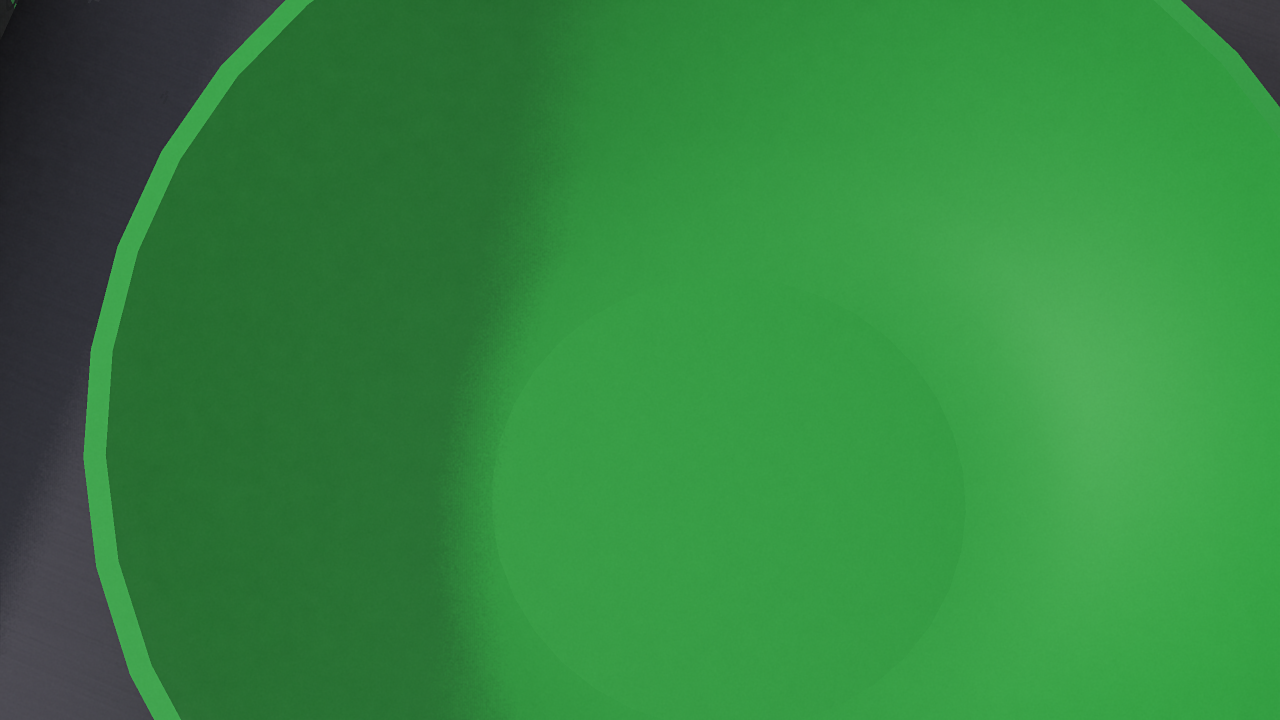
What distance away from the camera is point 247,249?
0.354 metres

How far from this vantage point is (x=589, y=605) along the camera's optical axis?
0.362 m

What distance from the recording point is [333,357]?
36.5 cm

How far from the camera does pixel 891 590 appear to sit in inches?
14.31

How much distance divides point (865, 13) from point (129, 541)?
0.459 feet

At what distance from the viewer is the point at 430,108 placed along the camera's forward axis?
1.213ft

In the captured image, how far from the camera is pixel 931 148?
1.240 ft

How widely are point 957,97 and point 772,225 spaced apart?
0.117 feet

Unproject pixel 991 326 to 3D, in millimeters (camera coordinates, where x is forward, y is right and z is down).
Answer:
(377, 55, -5)

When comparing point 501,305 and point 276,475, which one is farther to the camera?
point 501,305

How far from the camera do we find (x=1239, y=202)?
0.350 m

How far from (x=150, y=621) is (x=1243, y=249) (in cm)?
16.5

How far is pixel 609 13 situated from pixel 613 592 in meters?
0.090

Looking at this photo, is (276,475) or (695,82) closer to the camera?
(276,475)

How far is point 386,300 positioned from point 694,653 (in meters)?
0.072

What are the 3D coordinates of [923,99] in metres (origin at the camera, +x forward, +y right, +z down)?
(0.376, 0.045, -0.041)

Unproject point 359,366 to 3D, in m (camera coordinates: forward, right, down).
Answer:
(0.367, -0.043, 0.001)

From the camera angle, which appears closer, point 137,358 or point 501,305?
point 137,358

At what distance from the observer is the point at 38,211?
0.390m

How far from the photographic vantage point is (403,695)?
0.350 m

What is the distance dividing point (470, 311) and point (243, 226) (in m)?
0.042
